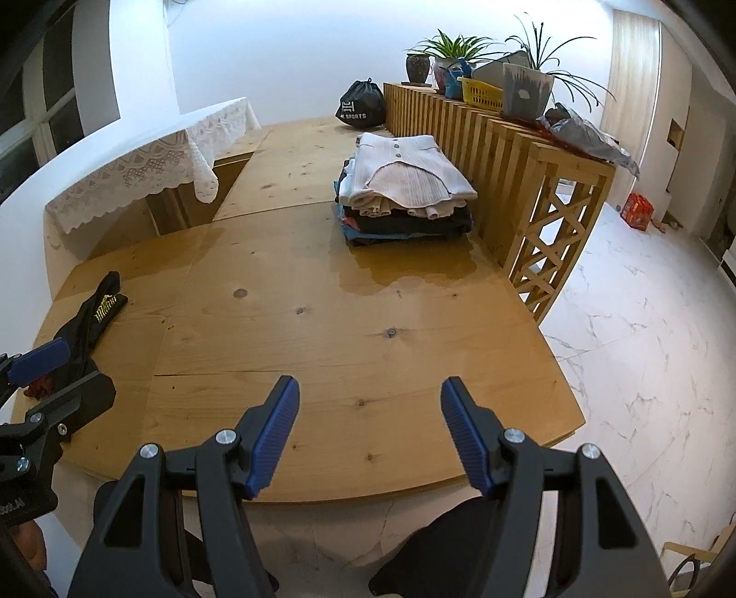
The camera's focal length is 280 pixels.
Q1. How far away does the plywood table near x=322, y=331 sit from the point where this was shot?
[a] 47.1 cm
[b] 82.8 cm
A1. [a] 47.1 cm

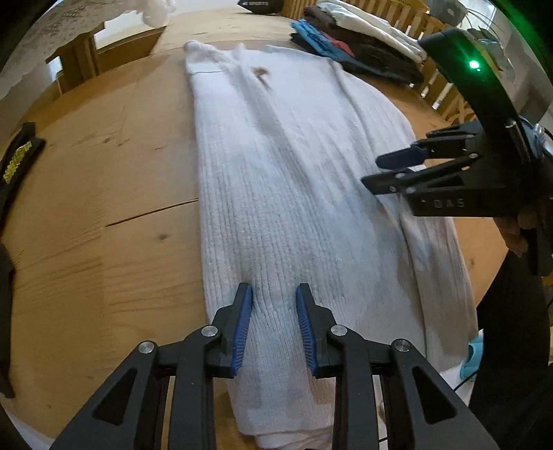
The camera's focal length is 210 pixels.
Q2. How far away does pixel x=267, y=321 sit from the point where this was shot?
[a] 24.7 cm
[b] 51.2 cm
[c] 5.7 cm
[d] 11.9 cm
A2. [d] 11.9 cm

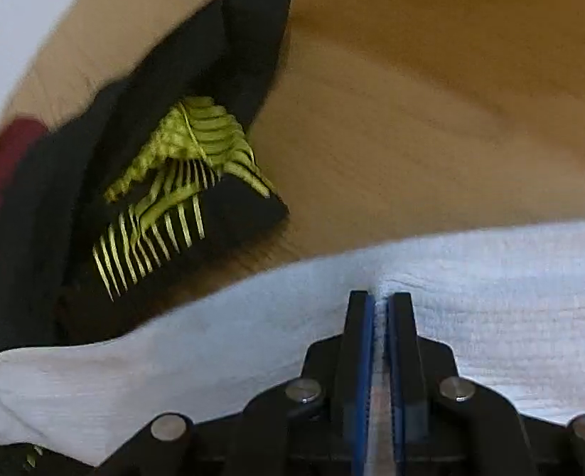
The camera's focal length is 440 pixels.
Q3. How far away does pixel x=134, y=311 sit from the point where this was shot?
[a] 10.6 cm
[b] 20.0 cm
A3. [b] 20.0 cm

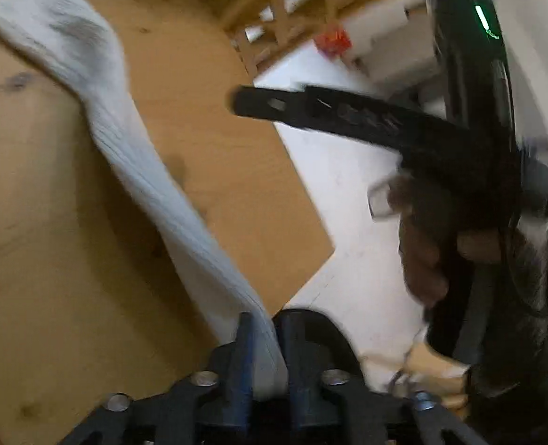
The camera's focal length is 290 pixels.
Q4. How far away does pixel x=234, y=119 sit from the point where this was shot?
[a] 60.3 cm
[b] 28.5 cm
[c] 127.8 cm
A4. [b] 28.5 cm

